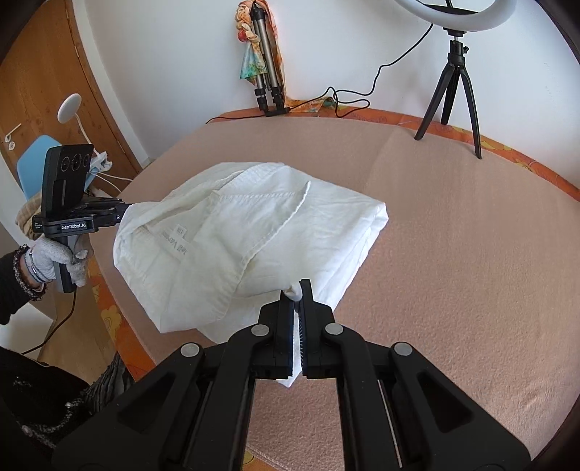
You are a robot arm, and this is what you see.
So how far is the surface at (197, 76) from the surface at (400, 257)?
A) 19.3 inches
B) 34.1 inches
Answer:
B)
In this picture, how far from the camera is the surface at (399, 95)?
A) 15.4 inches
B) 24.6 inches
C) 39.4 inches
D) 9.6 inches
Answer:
A)
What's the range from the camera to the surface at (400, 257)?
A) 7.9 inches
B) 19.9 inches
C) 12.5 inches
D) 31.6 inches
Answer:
A)
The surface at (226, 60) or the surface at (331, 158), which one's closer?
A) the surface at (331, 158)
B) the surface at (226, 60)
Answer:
A)
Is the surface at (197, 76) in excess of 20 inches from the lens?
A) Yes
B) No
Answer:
A)
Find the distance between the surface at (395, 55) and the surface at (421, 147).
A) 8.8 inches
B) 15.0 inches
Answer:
A)
